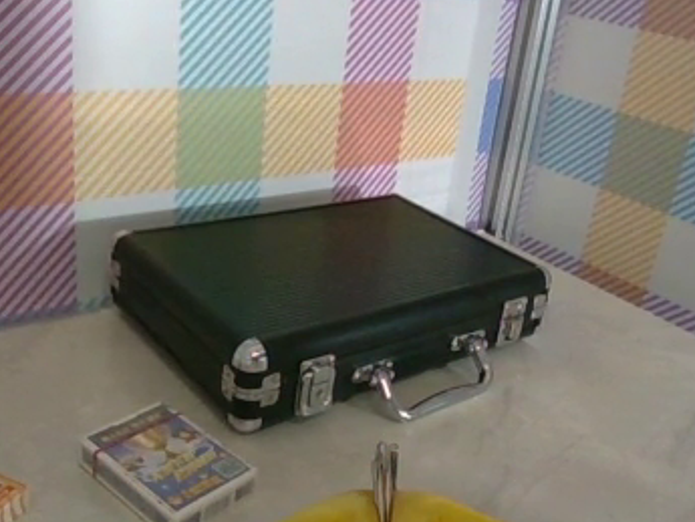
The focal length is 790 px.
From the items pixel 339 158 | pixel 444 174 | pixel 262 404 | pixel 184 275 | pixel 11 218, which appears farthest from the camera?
pixel 444 174

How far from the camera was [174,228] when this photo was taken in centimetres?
62.9

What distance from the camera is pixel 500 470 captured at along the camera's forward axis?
505mm

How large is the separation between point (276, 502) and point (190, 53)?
37.3cm

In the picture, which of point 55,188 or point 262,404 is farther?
point 55,188

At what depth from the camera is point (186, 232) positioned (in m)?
0.627

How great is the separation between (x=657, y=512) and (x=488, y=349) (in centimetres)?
20.0

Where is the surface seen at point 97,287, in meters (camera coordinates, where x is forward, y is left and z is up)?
(0.674, 0.209, -0.022)

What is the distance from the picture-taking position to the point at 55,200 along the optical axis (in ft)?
2.043

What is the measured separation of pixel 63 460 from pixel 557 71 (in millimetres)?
671

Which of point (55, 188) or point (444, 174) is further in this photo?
point (444, 174)

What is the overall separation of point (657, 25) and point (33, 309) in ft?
2.130

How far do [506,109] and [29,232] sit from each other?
547 mm

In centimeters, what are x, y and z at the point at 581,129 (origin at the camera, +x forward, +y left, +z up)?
(87.8, -26.4, 14.8)

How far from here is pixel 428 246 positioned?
66.6 centimetres

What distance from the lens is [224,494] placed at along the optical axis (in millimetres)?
435

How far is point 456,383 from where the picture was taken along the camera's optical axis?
23.36 inches

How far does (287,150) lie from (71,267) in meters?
0.222

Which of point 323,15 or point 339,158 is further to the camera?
point 339,158

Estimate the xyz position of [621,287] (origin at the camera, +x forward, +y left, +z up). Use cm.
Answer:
(87.2, -30.6, -2.9)

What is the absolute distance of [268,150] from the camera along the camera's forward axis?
734 millimetres

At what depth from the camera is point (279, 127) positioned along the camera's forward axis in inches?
28.81

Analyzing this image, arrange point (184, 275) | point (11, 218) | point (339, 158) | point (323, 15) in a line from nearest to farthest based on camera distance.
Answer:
point (184, 275) → point (11, 218) → point (323, 15) → point (339, 158)
